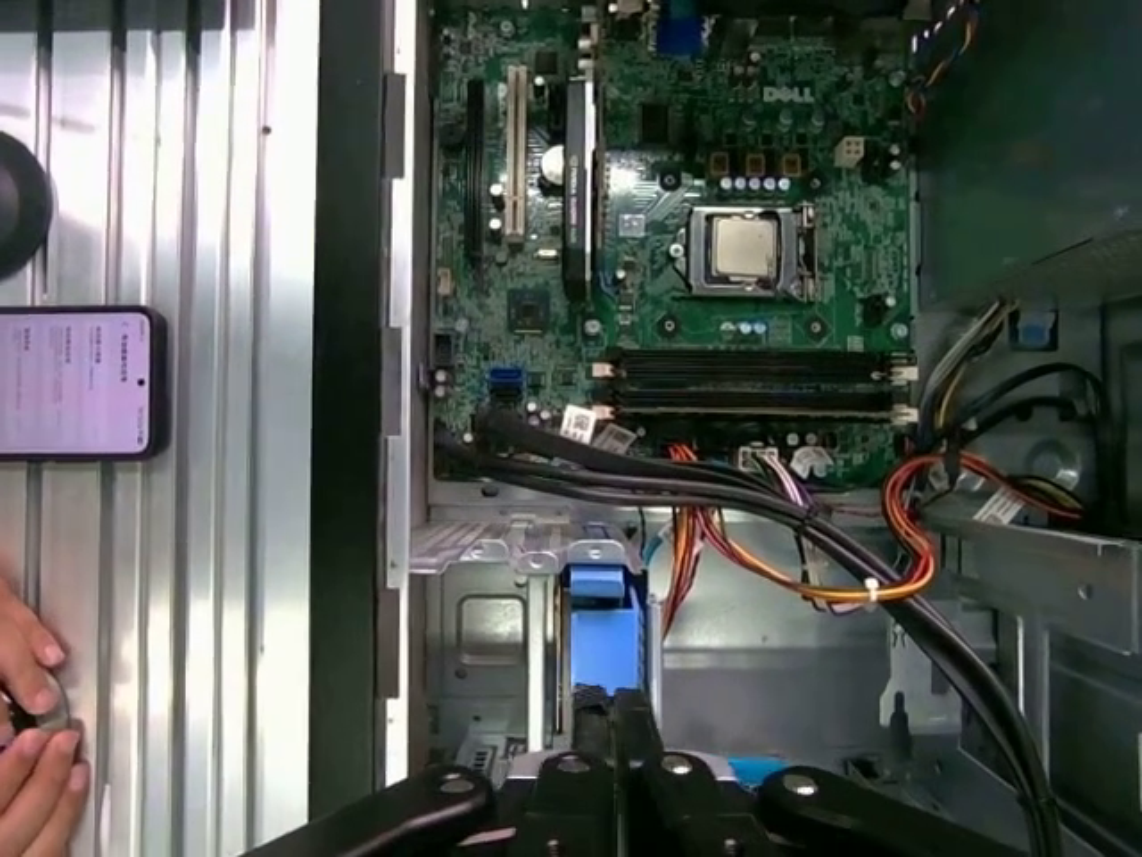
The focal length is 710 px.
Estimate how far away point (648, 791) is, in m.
0.108
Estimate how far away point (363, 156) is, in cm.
20.2
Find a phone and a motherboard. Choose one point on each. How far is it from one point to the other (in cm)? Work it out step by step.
Phone: pixel (81, 366), depth ~ 35.8 cm
Motherboard: pixel (671, 209), depth ~ 35.9 cm
Gap in the image plane ~ 31.3 cm
Depth gap = 35.9 - 35.8 = 0.1 cm
Total distance = sqrt(gap in the image plane**2 + depth gap**2) = sqrt(31.3**2 + 0.1**2) = 31.3 cm
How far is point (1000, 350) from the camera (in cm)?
36.7
